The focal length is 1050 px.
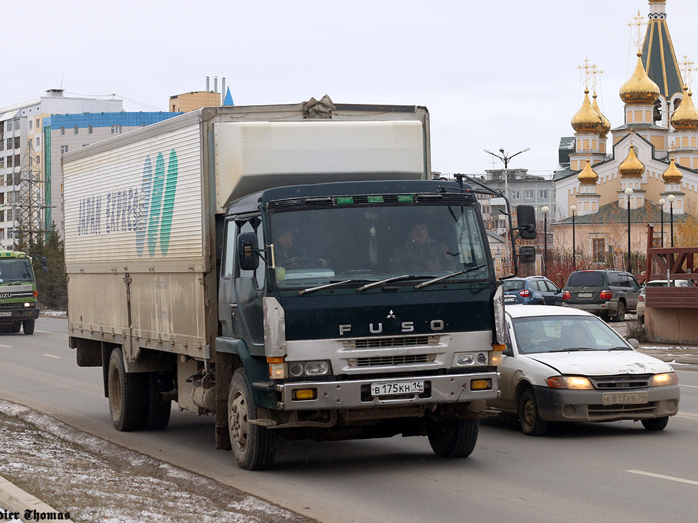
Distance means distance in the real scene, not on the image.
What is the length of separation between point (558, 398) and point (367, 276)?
130 inches

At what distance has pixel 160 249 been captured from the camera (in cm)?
1110

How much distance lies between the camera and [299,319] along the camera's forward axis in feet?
27.8

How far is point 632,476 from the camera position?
8848 mm

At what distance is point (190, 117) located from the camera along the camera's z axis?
10.2 m

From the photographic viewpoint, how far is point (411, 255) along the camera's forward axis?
8.87 meters

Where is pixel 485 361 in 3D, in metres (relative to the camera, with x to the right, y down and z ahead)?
(1.17, 0.85, 9.00)

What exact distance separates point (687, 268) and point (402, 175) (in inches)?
697

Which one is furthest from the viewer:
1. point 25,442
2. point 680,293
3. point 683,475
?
point 680,293

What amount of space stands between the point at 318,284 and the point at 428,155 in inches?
97.2

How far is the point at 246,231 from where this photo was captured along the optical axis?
9209 mm

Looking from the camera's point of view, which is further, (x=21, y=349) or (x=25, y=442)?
(x=21, y=349)

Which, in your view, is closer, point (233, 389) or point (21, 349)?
point (233, 389)

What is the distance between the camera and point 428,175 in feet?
34.1

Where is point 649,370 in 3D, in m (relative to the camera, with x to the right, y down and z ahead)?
(3.17, 1.15, 11.13)

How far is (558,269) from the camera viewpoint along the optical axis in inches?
2597

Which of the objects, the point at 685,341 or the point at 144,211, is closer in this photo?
the point at 144,211

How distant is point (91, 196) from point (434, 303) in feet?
20.8

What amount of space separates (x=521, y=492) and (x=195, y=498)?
254 cm

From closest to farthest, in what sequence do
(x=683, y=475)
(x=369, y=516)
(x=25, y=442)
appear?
1. (x=369, y=516)
2. (x=683, y=475)
3. (x=25, y=442)

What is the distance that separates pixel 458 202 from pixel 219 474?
320 cm

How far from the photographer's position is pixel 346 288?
28.1 feet

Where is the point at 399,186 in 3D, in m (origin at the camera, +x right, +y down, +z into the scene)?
(0.43, -0.64, 9.01)
